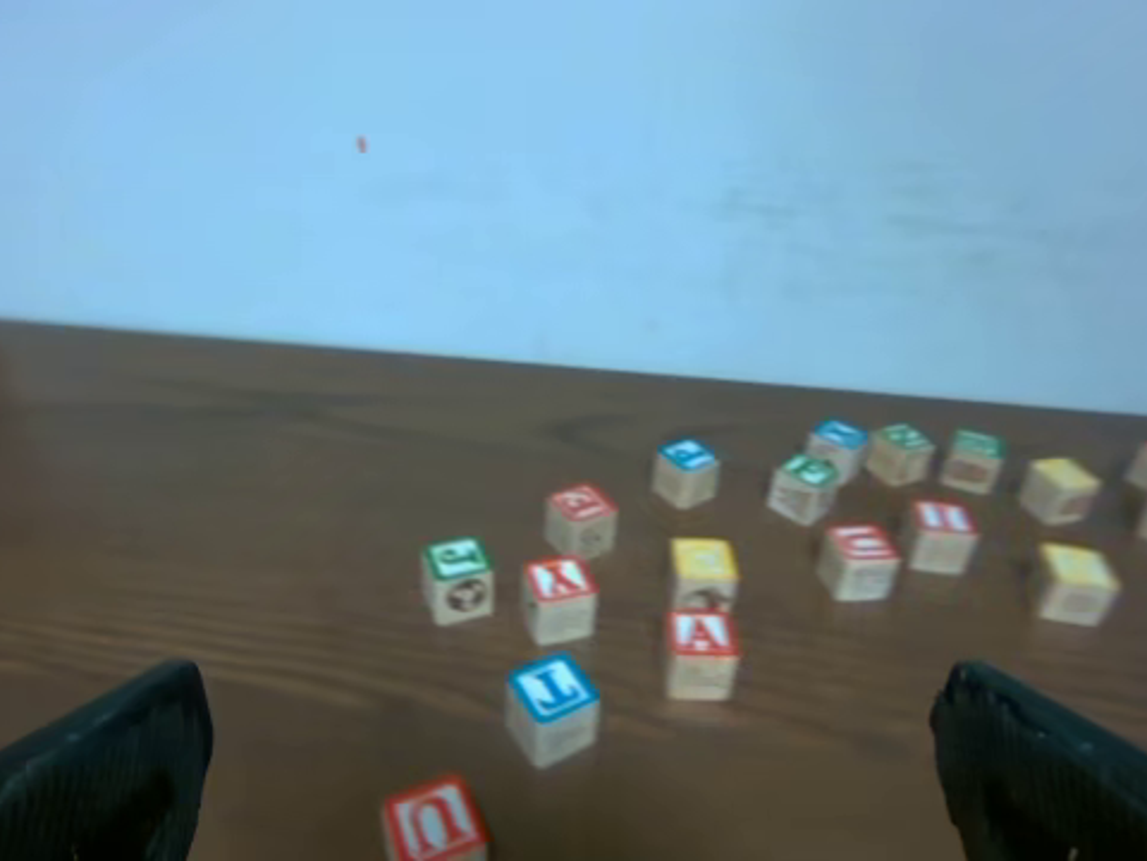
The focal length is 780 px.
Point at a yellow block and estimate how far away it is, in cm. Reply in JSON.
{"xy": [701, 553], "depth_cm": 41.2}
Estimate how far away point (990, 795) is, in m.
0.081
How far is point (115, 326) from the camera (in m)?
0.668
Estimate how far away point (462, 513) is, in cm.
47.8
